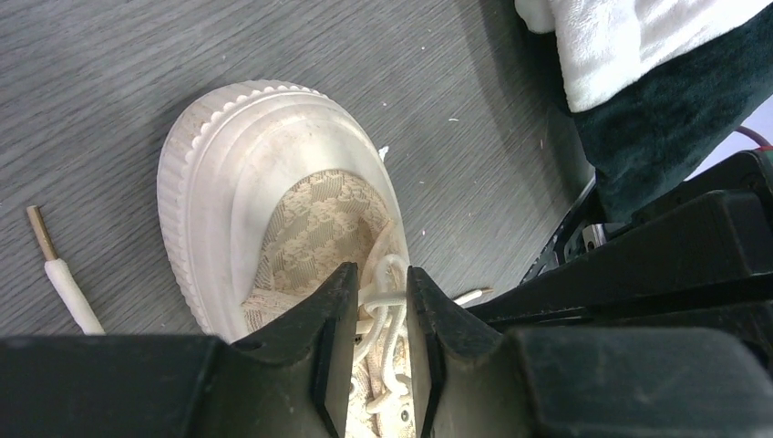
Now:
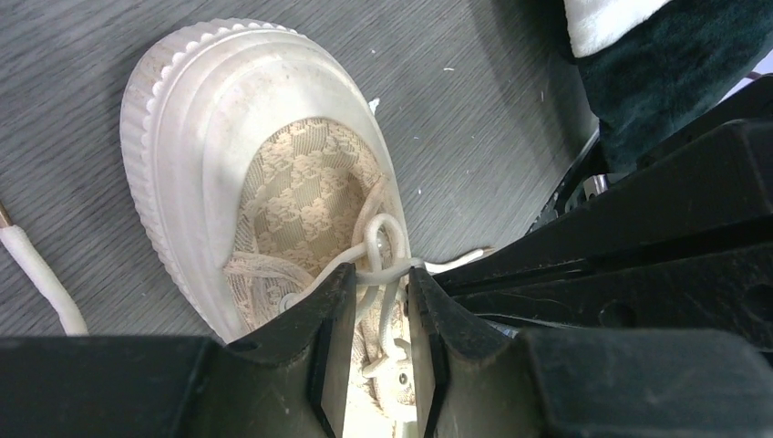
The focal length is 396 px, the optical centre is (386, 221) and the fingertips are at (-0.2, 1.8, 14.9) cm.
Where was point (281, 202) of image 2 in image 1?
[297, 243]
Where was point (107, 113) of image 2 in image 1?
[146, 159]
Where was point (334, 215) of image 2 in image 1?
[344, 256]
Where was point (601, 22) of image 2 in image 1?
[594, 82]
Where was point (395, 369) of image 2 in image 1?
[397, 405]
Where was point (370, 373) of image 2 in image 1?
[374, 409]
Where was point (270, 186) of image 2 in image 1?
[289, 229]
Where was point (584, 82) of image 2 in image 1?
[580, 134]
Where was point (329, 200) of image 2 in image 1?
[340, 241]
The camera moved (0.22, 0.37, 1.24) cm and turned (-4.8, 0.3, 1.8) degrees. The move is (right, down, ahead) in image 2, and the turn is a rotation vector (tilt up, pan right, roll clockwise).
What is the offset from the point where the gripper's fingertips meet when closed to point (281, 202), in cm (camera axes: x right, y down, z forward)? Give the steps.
Match in image 1: (297, 243)
Lens distortion: small
Corrected for the turn = (297, 243) rotated by (4.8, -0.3, -1.8) degrees = (295, 213)
Parallax in x = 295 − 281 = 14 px
Pixels from centre = 295 − 386 = -91 px
Depth = (focal length × move right − pixels from centre × move ahead) ÷ parallax = (396 × 0.22 − (-91) × 1.24) ÷ 14 = (87.12 − (-112.84)) ÷ 14 = 199.96 ÷ 14 = 14.3 cm
Right of the camera = (x − centre x) × depth ÷ focal length = (281 − 386) × 14.3 ÷ 396 = -3.8 cm
Down from the camera = (y − centre y) × depth ÷ focal length = (202 − 221) × 14.3 ÷ 396 = -0.7 cm
From the fingertips = (right, down, depth) − fingertips = (-3.8, -0.7, 14.3) − (-0.2, 1.8, 14.9) = (-3.6, -2.5, -0.6) cm
Between the fingers? no
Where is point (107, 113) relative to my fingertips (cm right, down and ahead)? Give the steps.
Match in image 1: (146, 159)
Lens distortion: small
Corrected for the turn = (146, 159) rotated by (4.8, -0.3, -1.8) degrees = (137, 132)
Parallax in x = 137 − 107 = 30 px
Pixels from centre = 137 − 386 = -249 px
Depth = (focal length × move right − pixels from centre × move ahead) ÷ parallax = (396 × 0.22 − (-249) × 1.24) ÷ 30 = (87.12 − (-308.76)) ÷ 30 = 395.88 ÷ 30 = 13.2 cm
Right of the camera ≈ -9.5 cm
Down from the camera ≈ -3.7 cm
From the fingertips = (right, down, depth) − fingertips = (-9.5, -3.7, 13.2) − (-0.2, 1.8, 14.9) = (-9.3, -5.5, -1.7) cm
Between the fingers? no
